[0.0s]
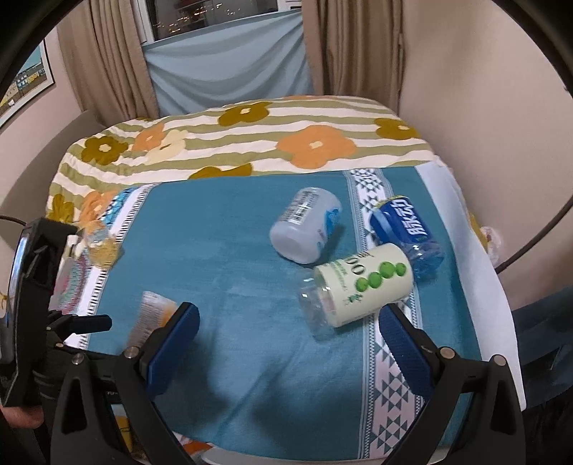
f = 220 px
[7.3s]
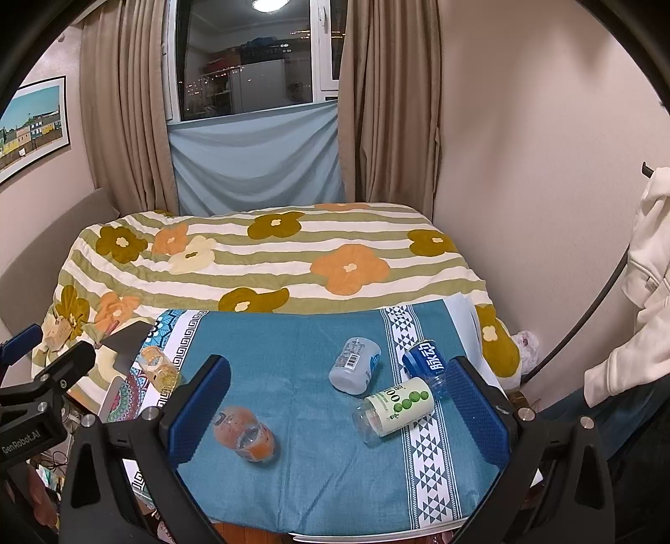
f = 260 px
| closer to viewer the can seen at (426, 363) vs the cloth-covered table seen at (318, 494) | The cloth-covered table |
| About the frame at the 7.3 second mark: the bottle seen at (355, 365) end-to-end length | 9.0 centimeters |
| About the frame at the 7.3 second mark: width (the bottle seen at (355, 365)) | 5.8 centimeters |
